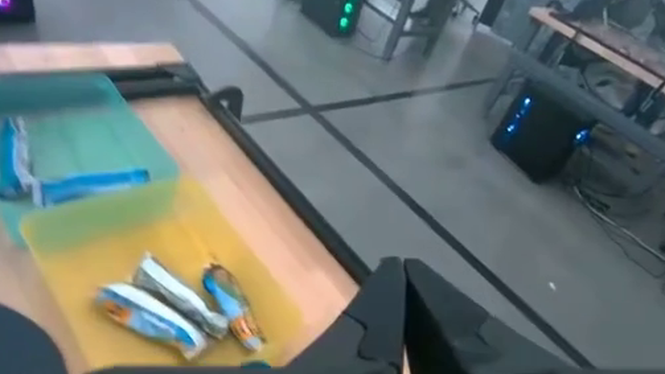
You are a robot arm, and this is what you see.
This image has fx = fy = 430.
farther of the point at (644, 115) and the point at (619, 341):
The point at (644, 115)
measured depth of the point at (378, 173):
2.33 meters
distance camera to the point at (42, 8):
2.66 meters
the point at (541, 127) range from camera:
2.71 meters
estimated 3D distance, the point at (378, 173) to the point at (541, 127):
1.21 meters
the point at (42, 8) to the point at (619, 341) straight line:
3.58 meters
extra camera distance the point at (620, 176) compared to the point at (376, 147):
0.58 meters
